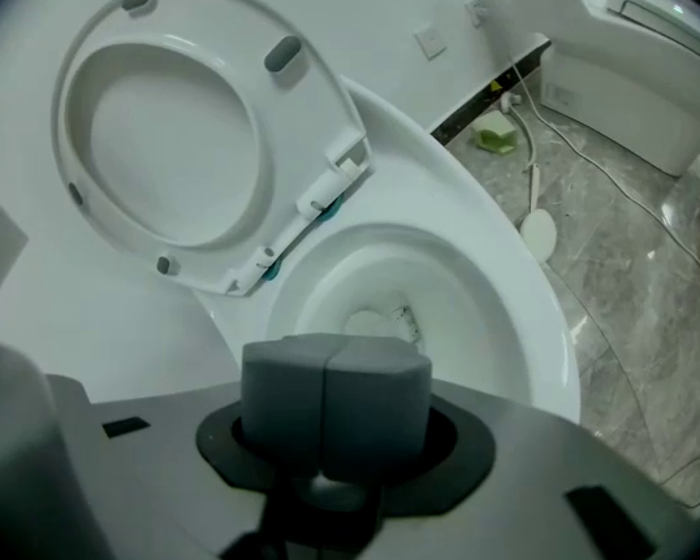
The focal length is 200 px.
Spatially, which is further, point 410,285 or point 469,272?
point 410,285

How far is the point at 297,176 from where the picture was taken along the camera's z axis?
20.6cm

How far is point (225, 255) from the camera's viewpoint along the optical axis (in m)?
0.263

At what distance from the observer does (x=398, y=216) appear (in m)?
0.190

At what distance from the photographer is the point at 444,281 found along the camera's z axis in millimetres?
226

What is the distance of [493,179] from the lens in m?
0.484

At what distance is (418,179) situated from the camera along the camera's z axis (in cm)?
18.0

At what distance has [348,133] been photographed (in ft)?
0.578

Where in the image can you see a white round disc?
(540, 231)

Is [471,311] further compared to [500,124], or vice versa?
[500,124]

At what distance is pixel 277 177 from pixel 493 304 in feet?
0.826

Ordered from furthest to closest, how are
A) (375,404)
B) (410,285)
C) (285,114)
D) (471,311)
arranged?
(410,285), (471,311), (285,114), (375,404)

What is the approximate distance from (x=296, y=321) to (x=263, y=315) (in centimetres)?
5.8

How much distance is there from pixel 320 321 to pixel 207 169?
0.290m

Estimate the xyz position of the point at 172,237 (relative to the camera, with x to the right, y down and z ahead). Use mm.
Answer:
(-250, -59, 215)

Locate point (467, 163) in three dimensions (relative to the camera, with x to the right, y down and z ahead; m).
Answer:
(0.404, -0.399, 0.547)

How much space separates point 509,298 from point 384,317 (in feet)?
1.029

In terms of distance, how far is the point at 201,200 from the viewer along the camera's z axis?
21.0 centimetres
